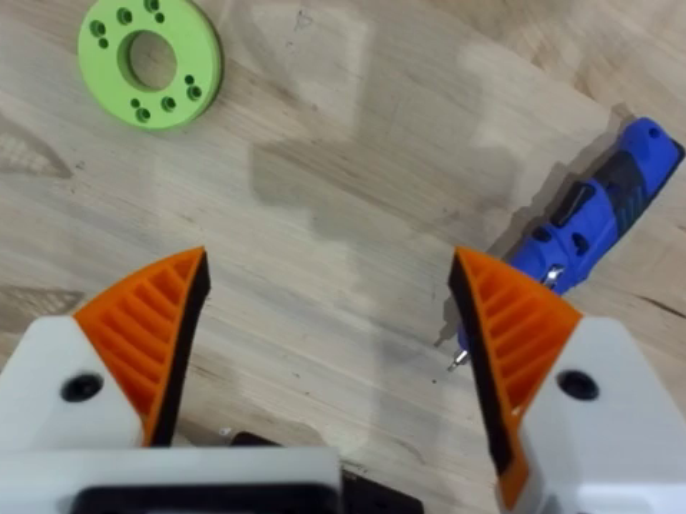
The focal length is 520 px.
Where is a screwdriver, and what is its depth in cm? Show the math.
Position in the image: (583, 215)
Edges: (572, 183), (627, 232)
Span in pixels = sqrt((627 - 572)^2 + (232 - 183)^2) = 74 px
Real span ≈ 5.0 cm
Distance from the camera = focal length * real span / span in pixels = 520 * 5.0 / 74 = 35.1 cm
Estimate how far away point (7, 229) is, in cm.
40.6
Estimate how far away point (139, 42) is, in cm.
34.9
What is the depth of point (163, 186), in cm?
39.1
